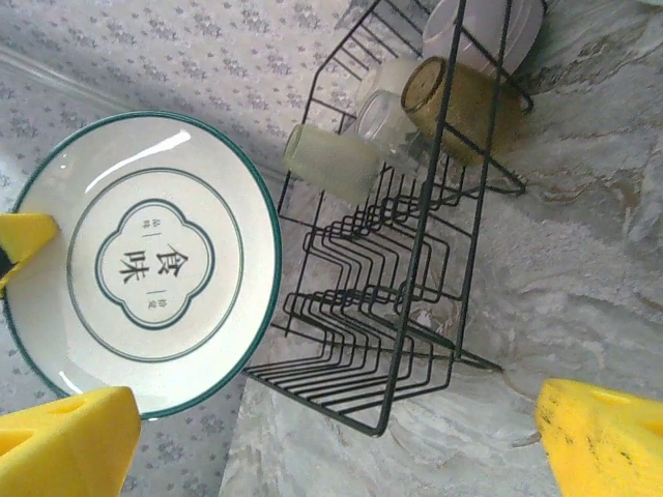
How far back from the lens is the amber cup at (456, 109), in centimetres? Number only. 31
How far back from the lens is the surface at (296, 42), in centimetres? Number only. 67
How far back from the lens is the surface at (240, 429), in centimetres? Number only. 74
